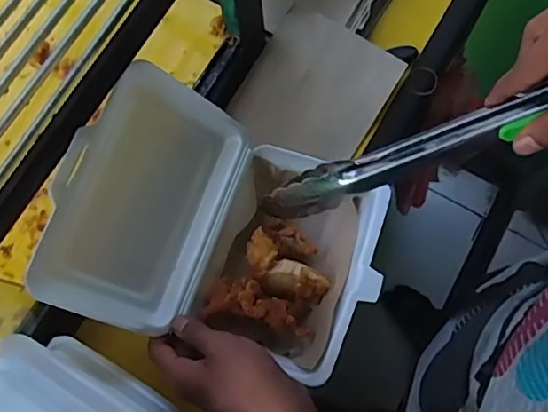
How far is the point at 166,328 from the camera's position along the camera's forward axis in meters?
0.450

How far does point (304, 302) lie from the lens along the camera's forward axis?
48.2 centimetres

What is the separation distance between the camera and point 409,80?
55.2 cm

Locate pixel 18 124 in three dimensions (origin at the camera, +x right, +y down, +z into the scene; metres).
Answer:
(-0.236, -0.075, 0.512)

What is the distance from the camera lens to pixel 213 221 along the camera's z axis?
0.487m

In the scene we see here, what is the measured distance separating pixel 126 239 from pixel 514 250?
1.144 m

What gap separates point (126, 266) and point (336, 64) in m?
0.276

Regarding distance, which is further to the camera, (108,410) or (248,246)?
(248,246)

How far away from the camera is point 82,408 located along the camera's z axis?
0.355 m

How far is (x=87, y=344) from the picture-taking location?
454 millimetres

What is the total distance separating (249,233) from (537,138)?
24.9cm

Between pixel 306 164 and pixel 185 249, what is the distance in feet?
0.425

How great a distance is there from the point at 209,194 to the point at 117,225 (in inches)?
3.27

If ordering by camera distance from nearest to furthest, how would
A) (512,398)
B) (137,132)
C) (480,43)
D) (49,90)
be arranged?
(512,398), (137,132), (49,90), (480,43)

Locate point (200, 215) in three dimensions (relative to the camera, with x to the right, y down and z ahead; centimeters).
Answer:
(-6.4, 0.8, 48.4)

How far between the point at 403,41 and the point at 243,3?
177 millimetres

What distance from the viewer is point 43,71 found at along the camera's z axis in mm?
522

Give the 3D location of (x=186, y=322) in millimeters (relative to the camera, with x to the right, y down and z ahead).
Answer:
(-70, 94, 447)

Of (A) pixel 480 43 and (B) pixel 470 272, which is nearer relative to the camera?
(A) pixel 480 43

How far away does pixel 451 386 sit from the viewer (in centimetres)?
41.8

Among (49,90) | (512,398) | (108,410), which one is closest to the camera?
(512,398)

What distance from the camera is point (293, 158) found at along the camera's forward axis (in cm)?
49.4
